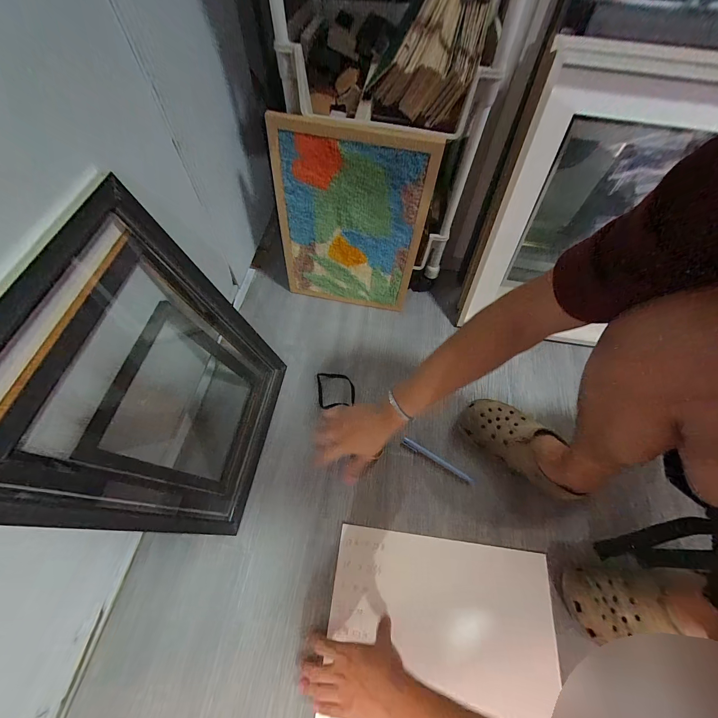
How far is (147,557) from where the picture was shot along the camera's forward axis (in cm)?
49.1

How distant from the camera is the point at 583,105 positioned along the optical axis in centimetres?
49.9

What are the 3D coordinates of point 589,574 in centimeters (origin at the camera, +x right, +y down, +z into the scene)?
(37.4, 34.9, 51.0)

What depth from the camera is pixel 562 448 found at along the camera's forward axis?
55.6cm

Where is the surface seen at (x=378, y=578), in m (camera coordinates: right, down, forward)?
(0.031, 0.359, 0.516)

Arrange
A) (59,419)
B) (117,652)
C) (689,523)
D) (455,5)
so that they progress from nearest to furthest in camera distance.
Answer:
1. (59,419)
2. (689,523)
3. (117,652)
4. (455,5)

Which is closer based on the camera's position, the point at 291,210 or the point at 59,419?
the point at 59,419

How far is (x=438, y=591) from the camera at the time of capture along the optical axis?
513 millimetres

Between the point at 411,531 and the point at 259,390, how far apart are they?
15.11 inches

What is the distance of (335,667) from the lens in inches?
16.33

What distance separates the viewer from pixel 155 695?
17.05 inches

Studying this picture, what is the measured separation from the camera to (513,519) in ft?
1.843

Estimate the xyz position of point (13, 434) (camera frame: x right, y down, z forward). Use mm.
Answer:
(-317, 69, 290)

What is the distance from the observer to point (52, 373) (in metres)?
0.332

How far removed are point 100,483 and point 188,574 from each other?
0.836 ft

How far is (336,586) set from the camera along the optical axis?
19.89 inches

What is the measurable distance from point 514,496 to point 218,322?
601 millimetres

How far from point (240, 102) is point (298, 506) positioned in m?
0.734

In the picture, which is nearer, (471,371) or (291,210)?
(471,371)

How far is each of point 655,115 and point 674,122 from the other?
37 millimetres

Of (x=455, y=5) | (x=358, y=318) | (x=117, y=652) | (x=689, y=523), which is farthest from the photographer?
(x=358, y=318)

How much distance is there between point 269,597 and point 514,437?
0.496 meters
